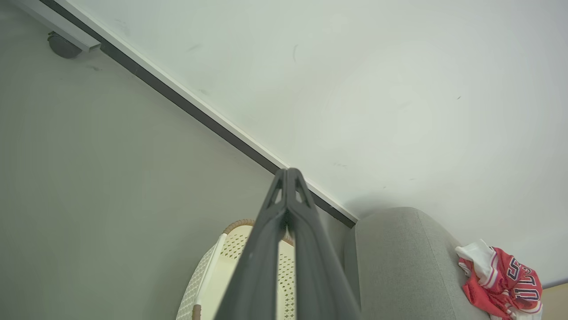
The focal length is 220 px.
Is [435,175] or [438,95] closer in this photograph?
[438,95]

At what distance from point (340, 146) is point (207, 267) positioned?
536 millimetres

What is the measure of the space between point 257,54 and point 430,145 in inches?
23.31

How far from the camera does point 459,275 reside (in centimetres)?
55.3

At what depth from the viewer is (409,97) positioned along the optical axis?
23.15 inches

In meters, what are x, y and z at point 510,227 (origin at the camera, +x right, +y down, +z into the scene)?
(0.976, 0.249, 0.875)

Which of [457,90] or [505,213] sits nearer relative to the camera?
[457,90]

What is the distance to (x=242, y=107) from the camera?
656 millimetres

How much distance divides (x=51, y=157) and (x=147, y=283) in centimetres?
30.8

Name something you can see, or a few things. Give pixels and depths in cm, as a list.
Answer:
- basket (208, 276): 33.1 cm

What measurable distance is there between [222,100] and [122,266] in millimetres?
481

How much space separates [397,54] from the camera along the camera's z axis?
1.719 feet

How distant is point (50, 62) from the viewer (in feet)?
1.553

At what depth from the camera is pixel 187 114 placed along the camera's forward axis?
0.679 meters

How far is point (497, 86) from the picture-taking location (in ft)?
1.781

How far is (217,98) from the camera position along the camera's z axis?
2.112 ft

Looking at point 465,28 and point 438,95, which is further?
point 438,95

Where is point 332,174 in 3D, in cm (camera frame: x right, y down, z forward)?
(17.8, 1.6, 79.4)
